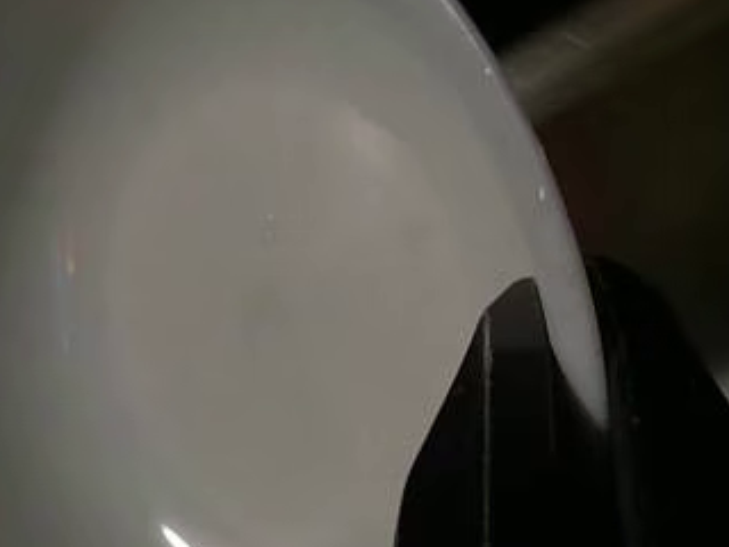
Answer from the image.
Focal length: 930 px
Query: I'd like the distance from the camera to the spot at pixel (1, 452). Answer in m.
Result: 0.163 metres.
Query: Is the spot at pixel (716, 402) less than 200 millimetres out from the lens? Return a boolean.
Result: True
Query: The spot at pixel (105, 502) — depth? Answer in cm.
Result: 16.2 centimetres.
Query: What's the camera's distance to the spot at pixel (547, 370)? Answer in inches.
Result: 3.1 inches.
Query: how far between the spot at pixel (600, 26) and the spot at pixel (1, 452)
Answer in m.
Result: 0.260 metres.
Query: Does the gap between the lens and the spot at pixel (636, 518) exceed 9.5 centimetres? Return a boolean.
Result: False
